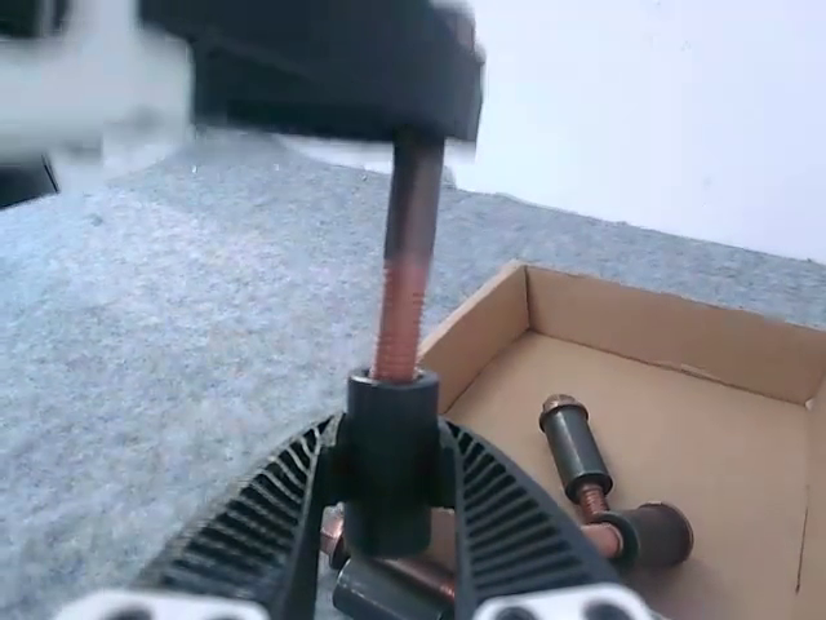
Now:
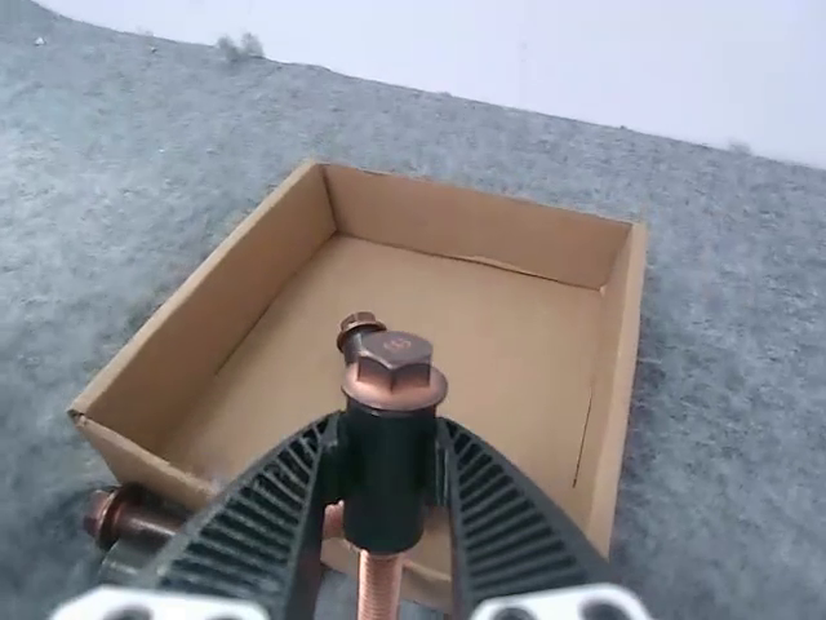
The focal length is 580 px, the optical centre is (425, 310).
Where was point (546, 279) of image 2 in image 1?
[745, 389]
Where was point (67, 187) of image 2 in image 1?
[297, 276]
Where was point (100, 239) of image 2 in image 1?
[323, 318]
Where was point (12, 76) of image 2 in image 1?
[252, 192]
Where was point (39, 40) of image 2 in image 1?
[272, 166]
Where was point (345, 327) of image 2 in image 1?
[547, 406]
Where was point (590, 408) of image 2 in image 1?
[808, 516]
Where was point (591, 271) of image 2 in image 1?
[797, 384]
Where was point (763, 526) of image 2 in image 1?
out of view
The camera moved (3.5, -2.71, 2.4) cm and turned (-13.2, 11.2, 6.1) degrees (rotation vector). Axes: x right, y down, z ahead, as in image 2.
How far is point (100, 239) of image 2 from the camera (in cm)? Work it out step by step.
In image 1: (323, 318)
Lens distortion: small
Without the rotation = (323, 318) rotated by (13.2, -11.2, -6.1) degrees = (190, 197)
Disparity in x = 190 - 100 = 90 px
Pixels from centre = 190 - 425 = -235 px
Depth = (focal length × move right - pixels from centre × move ahead) / disparity = (580 × 3.5 - (-235) × 2.4) / 90 = (2030 - (-564)) / 90 = 2594 / 90 = 28.8 cm
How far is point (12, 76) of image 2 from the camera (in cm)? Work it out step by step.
In image 1: (252, 192)
Lens distortion: small
Without the rotation = (252, 192) rotated by (13.2, -11.2, -6.1) degrees = (77, 55)
Disparity in x = 77 - 12 = 65 px
Pixels from centre = 77 - 425 = -348 px
Depth = (focal length × move right - pixels from centre × move ahead) / disparity = (580 × 3.5 - (-348) × 2.4) / 65 = (2030 - (-835.2)) / 65 = 2865.2 / 65 = 44.1 cm
